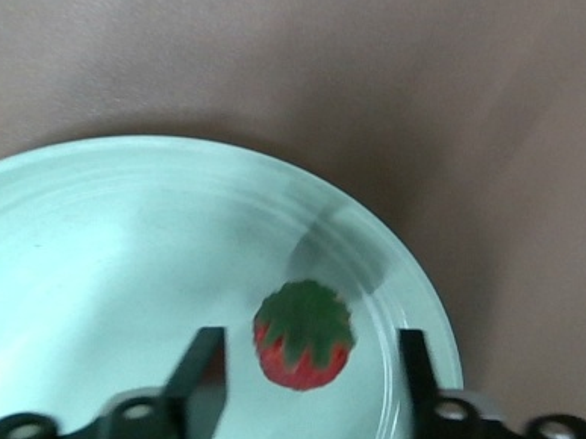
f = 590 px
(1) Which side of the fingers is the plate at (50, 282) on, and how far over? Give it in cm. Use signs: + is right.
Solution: -8.3
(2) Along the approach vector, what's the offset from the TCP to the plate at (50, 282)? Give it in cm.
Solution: 2.0
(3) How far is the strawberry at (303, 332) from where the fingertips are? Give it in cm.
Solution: 0.8
